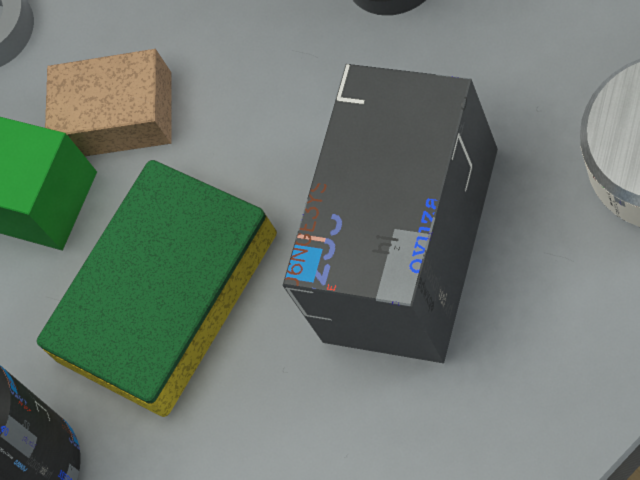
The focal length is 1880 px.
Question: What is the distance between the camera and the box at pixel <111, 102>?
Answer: 100.6 centimetres

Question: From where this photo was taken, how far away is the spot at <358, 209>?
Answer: 88.7 centimetres

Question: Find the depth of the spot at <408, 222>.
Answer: 87.7 centimetres

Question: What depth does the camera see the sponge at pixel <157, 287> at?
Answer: 95.5 centimetres

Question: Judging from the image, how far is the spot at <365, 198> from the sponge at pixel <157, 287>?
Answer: 13.1 centimetres

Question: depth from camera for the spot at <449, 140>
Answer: 88.9 centimetres

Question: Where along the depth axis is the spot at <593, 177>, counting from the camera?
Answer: 91.7 centimetres

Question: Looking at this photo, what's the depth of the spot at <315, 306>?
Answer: 89.8 centimetres

